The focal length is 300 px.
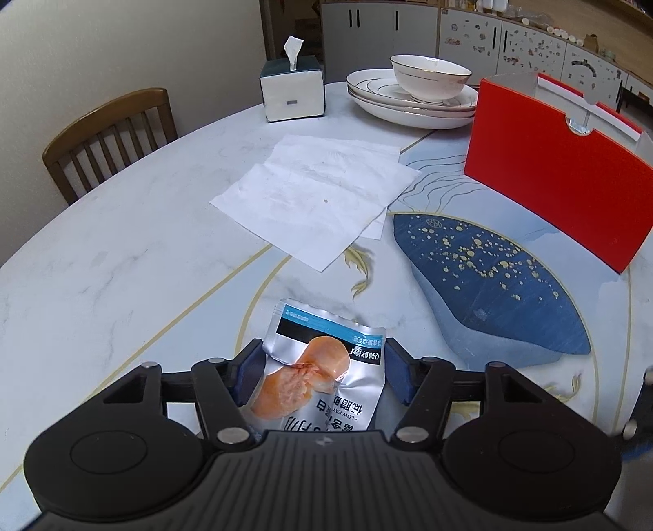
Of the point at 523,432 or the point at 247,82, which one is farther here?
the point at 247,82

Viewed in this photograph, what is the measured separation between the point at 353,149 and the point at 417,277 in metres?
0.190

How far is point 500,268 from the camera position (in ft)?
0.686

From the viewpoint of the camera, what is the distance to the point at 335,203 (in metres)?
0.262

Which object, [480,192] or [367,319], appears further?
[480,192]

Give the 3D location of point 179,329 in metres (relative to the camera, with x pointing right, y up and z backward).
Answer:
(-0.098, -0.038, -0.190)

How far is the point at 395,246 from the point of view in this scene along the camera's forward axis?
22.8 cm

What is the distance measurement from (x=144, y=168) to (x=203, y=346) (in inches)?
12.18

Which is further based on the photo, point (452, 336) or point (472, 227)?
point (472, 227)

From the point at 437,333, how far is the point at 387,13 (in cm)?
231.9

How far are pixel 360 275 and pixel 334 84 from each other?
500mm

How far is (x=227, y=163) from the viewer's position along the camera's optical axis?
0.332 m

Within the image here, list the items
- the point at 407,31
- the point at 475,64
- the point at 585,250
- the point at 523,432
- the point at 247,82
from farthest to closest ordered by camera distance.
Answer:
the point at 407,31
the point at 475,64
the point at 247,82
the point at 585,250
the point at 523,432

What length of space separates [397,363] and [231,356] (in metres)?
0.103

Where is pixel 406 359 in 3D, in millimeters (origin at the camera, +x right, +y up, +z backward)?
(34, -36, -119)

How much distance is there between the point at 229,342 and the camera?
0.599ft

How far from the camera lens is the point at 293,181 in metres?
0.286

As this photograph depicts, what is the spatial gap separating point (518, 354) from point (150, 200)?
370mm

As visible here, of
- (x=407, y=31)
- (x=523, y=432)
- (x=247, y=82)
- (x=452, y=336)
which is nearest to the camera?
(x=523, y=432)

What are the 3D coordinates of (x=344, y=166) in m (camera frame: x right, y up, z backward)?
(0.021, 0.109, -0.302)

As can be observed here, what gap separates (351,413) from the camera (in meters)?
0.138

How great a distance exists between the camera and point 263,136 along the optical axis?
0.375 m

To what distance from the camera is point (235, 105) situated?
3.560 feet
